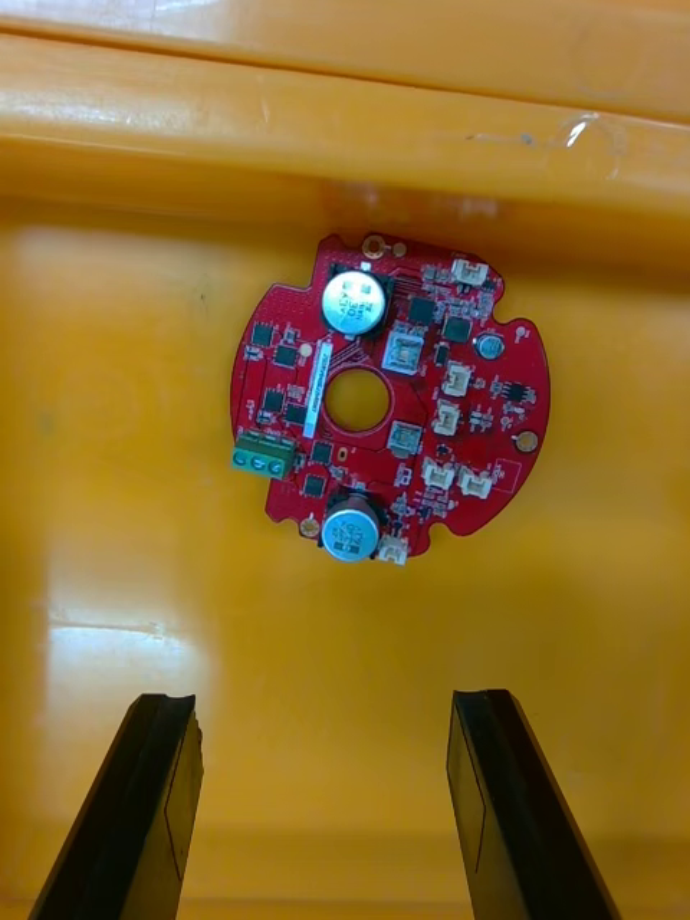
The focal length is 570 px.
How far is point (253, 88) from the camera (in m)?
0.090
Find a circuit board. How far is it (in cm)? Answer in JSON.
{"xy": [388, 417], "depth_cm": 16.2}
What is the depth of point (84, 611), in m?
0.188
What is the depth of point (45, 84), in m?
0.088
